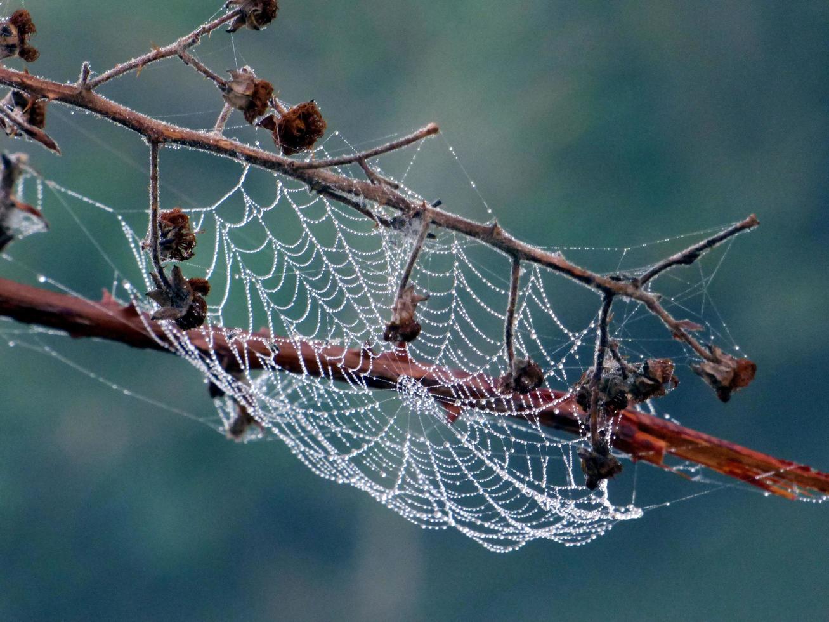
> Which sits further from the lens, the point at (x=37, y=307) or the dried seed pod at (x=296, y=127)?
The point at (x=37, y=307)
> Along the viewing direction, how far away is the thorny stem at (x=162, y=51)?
19.4 centimetres
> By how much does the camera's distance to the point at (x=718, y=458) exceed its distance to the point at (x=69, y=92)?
5.6 centimetres
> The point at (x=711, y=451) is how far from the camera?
25.1 centimetres
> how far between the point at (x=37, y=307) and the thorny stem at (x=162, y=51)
6.3 centimetres
